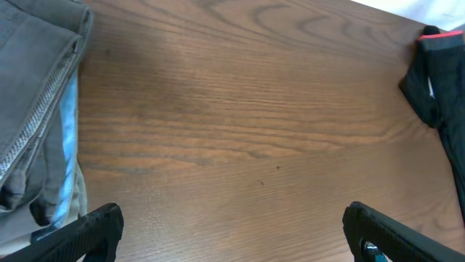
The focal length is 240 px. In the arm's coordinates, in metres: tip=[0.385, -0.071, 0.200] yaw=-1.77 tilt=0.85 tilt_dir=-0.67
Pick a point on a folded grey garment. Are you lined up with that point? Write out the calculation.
Folded grey garment: at (33, 87)
Where the gripper would land, going straight down: (151, 203)
Gap right in the picture ~ -0.112 m
Gap up in the picture ~ 0.091 m
Picture right, in the arm's axes = (cos(yaw), sin(yaw)) = (cos(-1.77), sin(-1.77)) = (-0.198, -0.980)
Picture up, in the arm's axes = (-sin(yaw), cos(yaw)) = (0.980, -0.198)
Move = gap right * picture right + gap up * picture up = -0.112 * (-0.198, -0.980) + 0.091 * (0.980, -0.198) = (0.111, 0.092) m
Goal = tip + move = (0.385, -0.071) + (0.111, 0.092) = (0.496, 0.021) m
Length of the move = sqrt(0.111**2 + 0.092**2) = 0.144 m
Lined up (within 0.02 m)? 0.144 >= 0.02, so no
